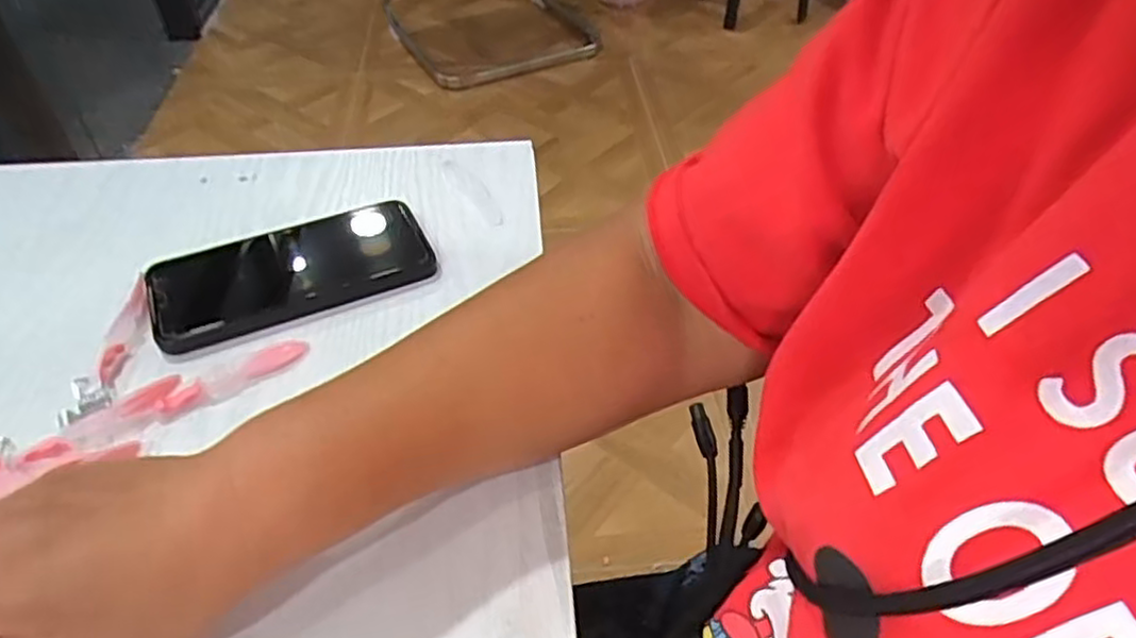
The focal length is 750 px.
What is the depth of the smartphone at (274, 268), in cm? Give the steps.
Edges: (148, 317), (425, 234)
Physical span parallel to the image plane ≈ 17.4 cm
Span in pixels = √((425 - 148)² + (317 - 234)²) = 289 px
Distance from the camera = focal length · physical span / span in pixels = 750 · 17.4 / 289 = 45.2 cm
